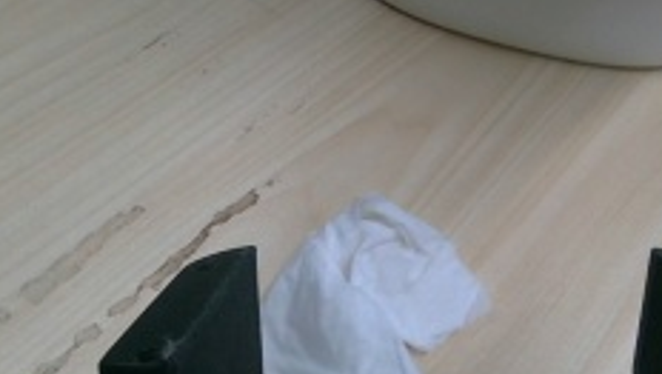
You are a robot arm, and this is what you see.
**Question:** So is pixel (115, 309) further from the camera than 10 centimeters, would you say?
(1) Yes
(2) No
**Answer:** 1

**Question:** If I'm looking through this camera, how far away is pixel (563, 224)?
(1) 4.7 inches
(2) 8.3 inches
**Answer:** 2

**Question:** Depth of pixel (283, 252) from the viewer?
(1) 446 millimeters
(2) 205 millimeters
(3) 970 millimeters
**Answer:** 2

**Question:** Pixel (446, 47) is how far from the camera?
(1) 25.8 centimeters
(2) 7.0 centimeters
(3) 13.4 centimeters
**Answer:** 1

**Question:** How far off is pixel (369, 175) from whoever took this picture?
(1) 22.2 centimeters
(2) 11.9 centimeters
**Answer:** 1

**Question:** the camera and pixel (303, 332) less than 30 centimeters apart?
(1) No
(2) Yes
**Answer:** 2

